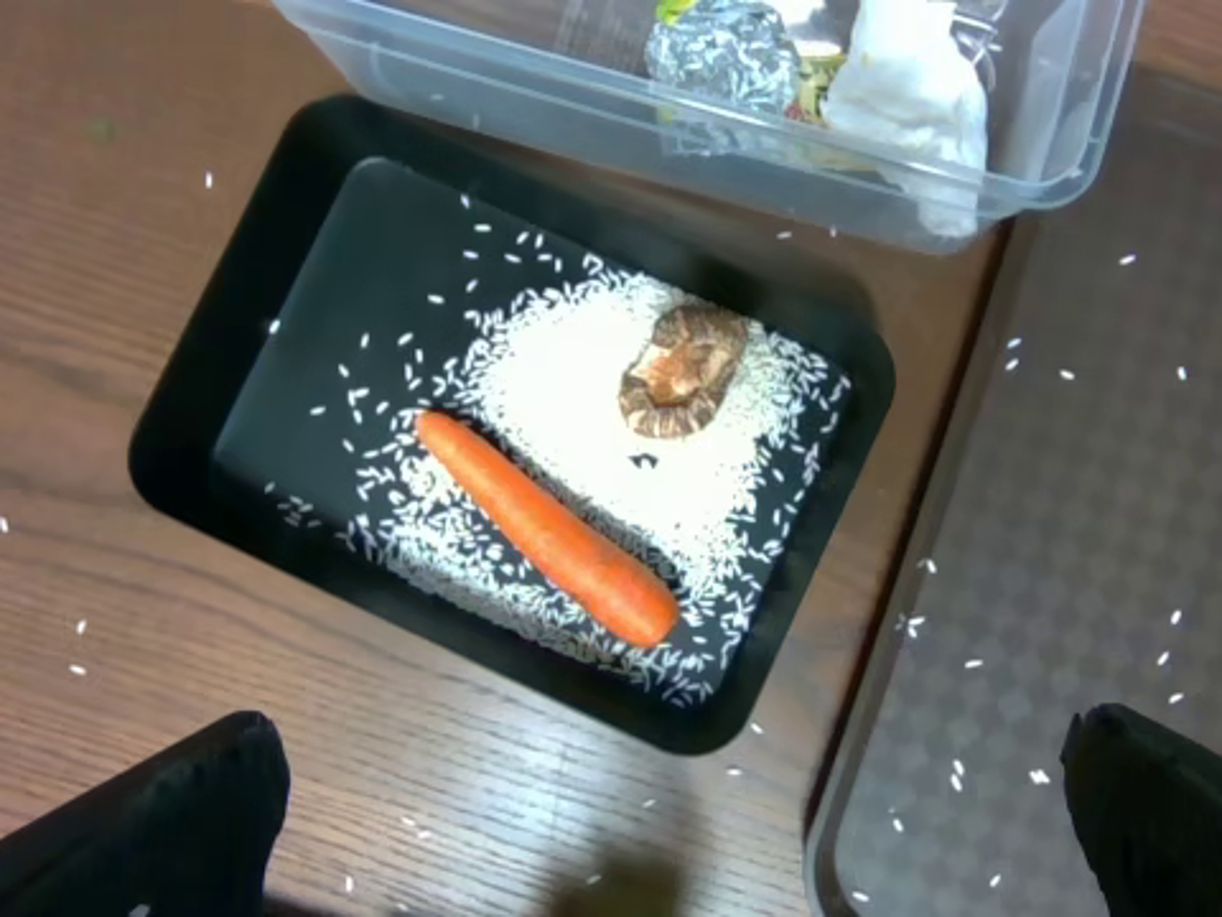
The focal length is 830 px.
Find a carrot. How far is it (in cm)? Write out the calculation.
Pixel: (589, 569)
Edge pixels: (417, 420), (668, 633)
Span in pixels = √((668 − 417)² + (633 − 420)²) = 329 px
True span ≈ 13.9 cm
Depth = focal length × true span / span in pixels = 830 × 13.9 / 329 = 35.1 cm
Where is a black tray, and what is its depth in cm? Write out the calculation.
Pixel: (347, 131)
Edge pixels: (221, 264), (824, 542)
Span in pixels = √((824 − 221)² + (542 − 264)²) = 664 px
True span ≈ 28.2 cm
Depth = focal length × true span / span in pixels = 830 × 28.2 / 664 = 35.2 cm
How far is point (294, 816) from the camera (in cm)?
35.7
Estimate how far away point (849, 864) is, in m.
0.353
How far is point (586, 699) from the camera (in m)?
0.356
